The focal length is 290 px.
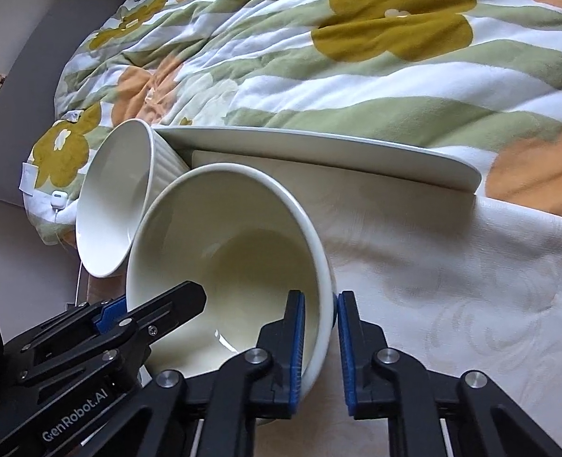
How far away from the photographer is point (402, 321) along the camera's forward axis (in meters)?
0.13

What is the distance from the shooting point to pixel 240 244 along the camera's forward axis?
15.5 centimetres

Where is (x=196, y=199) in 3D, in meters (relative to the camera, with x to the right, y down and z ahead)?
(-0.041, -0.014, 0.135)

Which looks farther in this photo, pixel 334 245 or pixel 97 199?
pixel 97 199

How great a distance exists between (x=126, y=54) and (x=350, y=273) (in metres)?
0.85

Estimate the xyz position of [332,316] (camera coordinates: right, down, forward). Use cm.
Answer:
(1.6, 2.9, 8.9)

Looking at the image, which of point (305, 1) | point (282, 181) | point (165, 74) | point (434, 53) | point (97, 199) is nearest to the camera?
point (282, 181)

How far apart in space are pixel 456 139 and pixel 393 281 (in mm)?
244

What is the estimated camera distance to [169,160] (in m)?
0.17

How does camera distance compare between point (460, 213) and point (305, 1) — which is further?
point (305, 1)

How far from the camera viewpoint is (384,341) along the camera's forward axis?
81 millimetres

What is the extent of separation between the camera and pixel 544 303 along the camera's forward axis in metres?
0.09

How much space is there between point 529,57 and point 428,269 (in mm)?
387

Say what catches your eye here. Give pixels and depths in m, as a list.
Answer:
- larger white bowl [116,199]: 0.221 m
- long white plate [318,152]: 0.140 m
- pale patterned cloth [482,307]: 0.108 m
- flowered quilt [412,63]: 0.321 m
- smaller cream bowl [234,246]: 0.157 m

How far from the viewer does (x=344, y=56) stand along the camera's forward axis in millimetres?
376

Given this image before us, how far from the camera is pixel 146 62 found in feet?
2.05

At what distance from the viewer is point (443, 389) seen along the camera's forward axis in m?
0.06

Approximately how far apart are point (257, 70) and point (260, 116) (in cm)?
10.8
